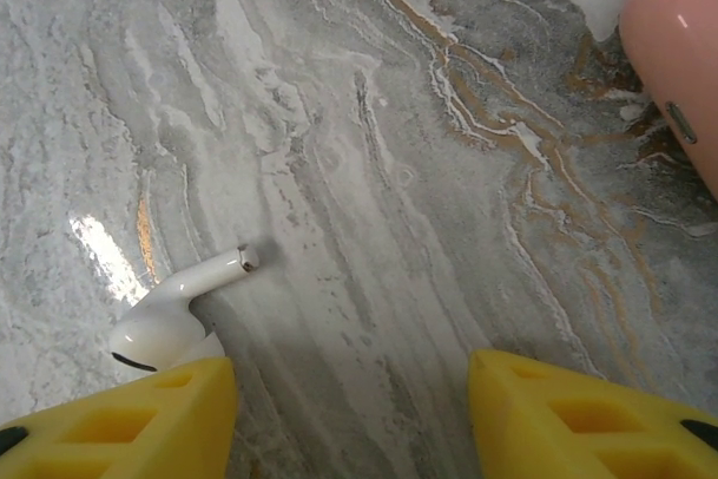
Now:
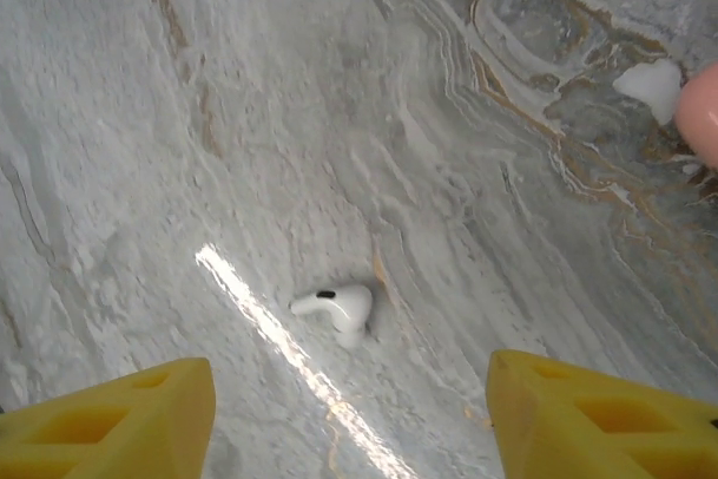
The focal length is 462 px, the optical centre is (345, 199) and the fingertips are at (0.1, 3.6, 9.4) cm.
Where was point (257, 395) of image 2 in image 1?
out of view
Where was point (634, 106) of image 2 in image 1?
[562, 10]
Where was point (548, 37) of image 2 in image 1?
out of view
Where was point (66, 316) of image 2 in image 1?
out of view
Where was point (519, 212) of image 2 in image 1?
[374, 155]
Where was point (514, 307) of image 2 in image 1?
[349, 306]
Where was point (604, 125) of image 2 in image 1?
[516, 33]
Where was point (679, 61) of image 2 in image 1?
out of view
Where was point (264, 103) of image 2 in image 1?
out of view
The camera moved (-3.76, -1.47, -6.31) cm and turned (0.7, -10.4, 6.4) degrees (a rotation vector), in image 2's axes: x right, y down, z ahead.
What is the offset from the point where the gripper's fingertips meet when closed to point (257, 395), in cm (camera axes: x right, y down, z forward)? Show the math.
In image 1: out of view, so can't triangulate
Depth ≈ 18.3 cm
Right of the camera = (x - centre x) * depth / focal length = (257 - 345) * 18.3 / 462 = -3.5 cm
Down from the camera = (y - centre y) * depth / focal length = (395 - 199) * 18.3 / 462 = 7.8 cm
From the fingertips = (right, down, depth) - fingertips = (-3.5, 7.8, 18.3) - (0.1, 3.6, 9.4) = (-3.6, 4.2, 8.9) cm
If I closed now, would that point be between the fingertips? no
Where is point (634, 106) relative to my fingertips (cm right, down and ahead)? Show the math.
In image 1: (562, 10)
Lens distortion: small
Corrected for the turn = (562, 10) rotated by (-0.7, 10.4, -6.4) degrees = (648, -33)
Disparity in y = -33 - 106 = -139 px
Pixels from centre = -33 - 199 = -232 px
Depth = (focal length * move down - pixels from centre * move ahead) / disparity = (462 * (-1.47) - (-232) * (-6.31)) / (-139) = (-679.14 - 1463.92) / (-139) = -2143.06 / (-139) = 15.4 cm
Right of the camera ≈ 9.8 cm
Down from the camera ≈ -3.1 cm
From the fingertips = (right, down, depth) - fingertips = (9.8, -3.1, 15.4) - (0.1, 3.6, 9.4) = (9.7, -6.7, 6.0) cm
If I closed now, would that point be between the fingertips? no
